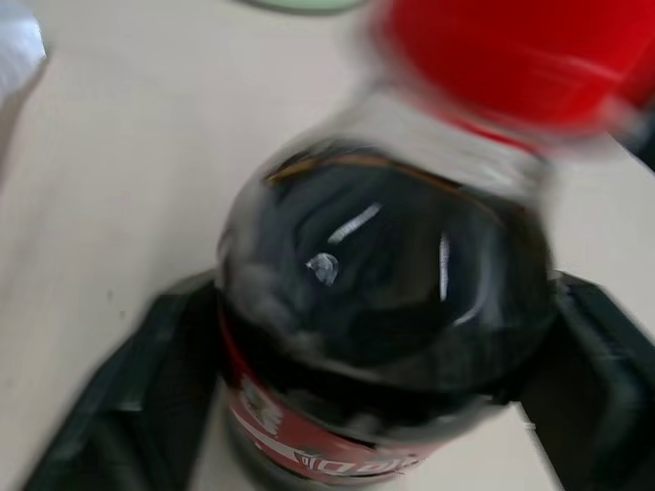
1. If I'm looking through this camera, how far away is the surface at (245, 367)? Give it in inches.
Looks like 3in.
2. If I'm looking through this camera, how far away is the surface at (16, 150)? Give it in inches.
Looks like 7in.
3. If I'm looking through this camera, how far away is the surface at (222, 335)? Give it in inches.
Looks like 3in.
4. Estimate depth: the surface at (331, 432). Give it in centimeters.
The camera is 6cm from the surface at (331, 432).
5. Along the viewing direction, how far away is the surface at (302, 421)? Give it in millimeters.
Maybe 66mm.
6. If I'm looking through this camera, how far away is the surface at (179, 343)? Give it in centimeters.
Roughly 7cm.
